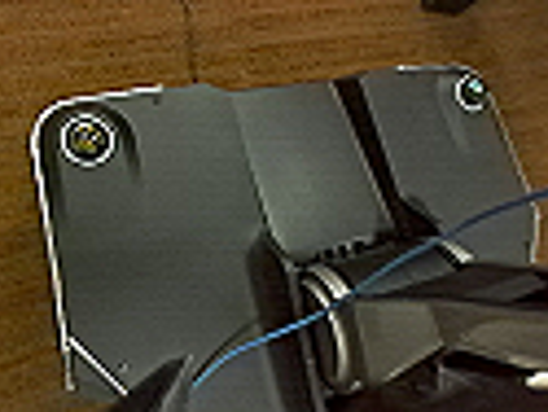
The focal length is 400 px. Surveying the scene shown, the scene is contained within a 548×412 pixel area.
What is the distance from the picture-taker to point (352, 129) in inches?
22.58

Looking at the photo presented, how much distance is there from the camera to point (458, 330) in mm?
286

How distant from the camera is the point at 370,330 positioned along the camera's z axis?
342 millimetres

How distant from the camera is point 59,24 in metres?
0.66

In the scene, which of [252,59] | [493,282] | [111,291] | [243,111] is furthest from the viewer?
[252,59]

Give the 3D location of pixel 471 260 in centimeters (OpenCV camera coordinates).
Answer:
(19.4, 5.4, 40.6)

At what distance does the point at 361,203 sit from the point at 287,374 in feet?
0.80

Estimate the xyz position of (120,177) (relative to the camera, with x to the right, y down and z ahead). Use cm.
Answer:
(-16.5, -3.1, 41.7)

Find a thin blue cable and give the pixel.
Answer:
(383, 273)

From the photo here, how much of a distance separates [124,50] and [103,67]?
0.185ft

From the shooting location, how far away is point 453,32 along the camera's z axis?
953mm

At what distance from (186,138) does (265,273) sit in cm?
17.8

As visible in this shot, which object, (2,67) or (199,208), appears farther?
(2,67)

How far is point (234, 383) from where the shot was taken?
0.39m

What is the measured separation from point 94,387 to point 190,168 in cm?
24.2

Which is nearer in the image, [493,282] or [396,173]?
[493,282]

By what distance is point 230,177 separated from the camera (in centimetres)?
45.7

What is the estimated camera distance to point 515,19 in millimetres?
1008
